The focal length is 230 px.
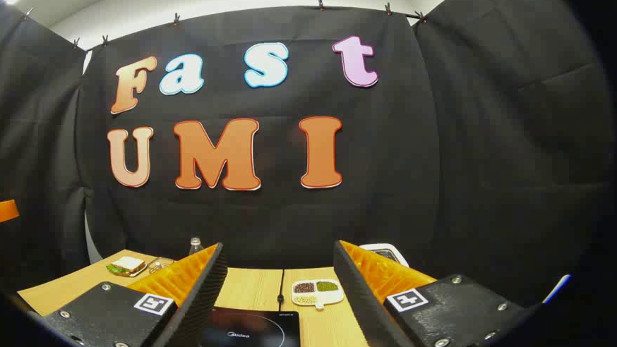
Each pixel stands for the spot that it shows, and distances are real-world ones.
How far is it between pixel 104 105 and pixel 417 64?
5.580ft

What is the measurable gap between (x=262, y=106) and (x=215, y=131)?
9.25 inches

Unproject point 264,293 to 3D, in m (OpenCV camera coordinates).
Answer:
(-0.129, 0.471, 0.652)

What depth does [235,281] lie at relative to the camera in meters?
0.722

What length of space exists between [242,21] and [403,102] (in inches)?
36.56

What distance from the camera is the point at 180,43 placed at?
0.805 m

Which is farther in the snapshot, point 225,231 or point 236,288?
point 225,231

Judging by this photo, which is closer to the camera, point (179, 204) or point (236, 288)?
point (236, 288)

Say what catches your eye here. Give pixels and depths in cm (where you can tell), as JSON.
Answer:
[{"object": "pale wooden tabletop", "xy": [255, 286], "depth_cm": 69.7}, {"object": "black induction cooktop", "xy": [247, 339]}, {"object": "sandwich", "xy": [127, 266], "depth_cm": 58.3}]

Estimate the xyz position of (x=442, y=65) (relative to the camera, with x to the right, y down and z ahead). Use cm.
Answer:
(72.5, -59.1, 87.9)

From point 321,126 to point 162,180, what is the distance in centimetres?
74.7

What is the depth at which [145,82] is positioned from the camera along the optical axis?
78.6 centimetres

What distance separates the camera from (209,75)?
84.2 cm

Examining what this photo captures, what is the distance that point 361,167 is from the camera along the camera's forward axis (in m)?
0.940

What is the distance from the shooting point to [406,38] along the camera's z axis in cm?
93.6

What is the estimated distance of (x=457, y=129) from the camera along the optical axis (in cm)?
87.6

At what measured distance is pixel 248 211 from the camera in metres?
0.901

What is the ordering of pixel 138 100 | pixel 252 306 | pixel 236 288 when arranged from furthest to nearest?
pixel 138 100, pixel 236 288, pixel 252 306
